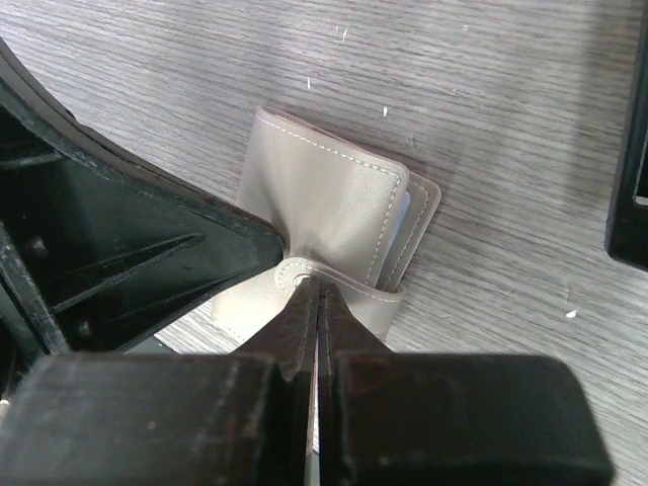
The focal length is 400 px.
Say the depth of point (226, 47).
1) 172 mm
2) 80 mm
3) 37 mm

1

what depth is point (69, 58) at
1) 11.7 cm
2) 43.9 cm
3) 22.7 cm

3

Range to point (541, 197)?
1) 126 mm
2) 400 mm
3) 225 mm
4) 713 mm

1

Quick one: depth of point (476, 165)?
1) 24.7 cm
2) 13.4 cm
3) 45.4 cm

2

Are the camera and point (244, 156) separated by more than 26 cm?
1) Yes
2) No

2

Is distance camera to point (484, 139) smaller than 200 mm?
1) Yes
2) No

1

